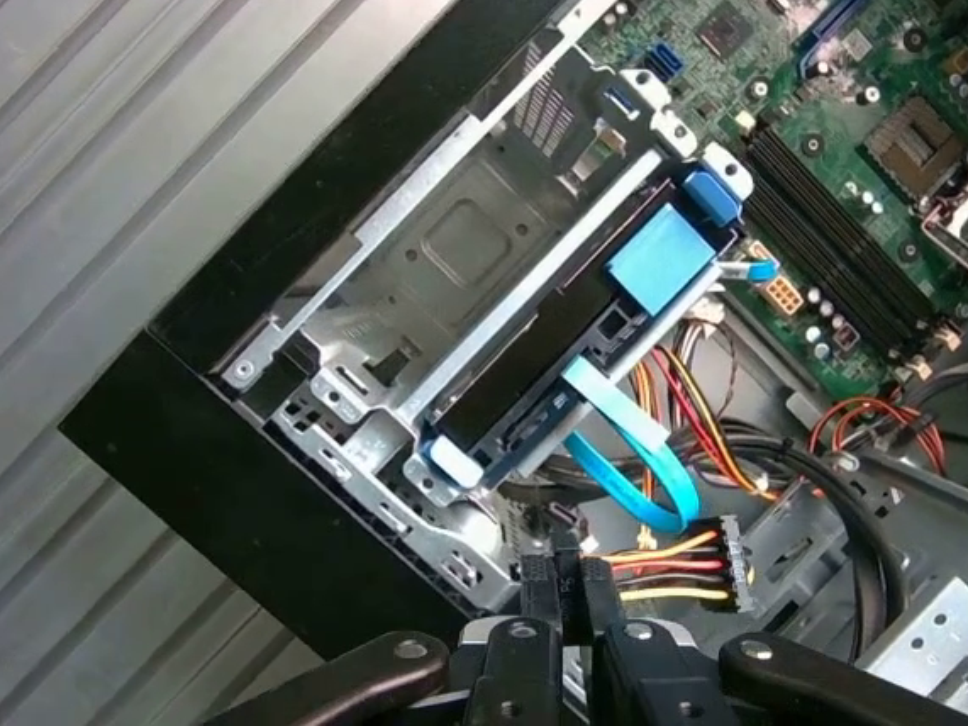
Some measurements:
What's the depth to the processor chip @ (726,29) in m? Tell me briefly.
Close to 0.327 m.
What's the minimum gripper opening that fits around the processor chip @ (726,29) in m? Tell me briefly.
The processor chip @ (726,29): about 0.023 m.
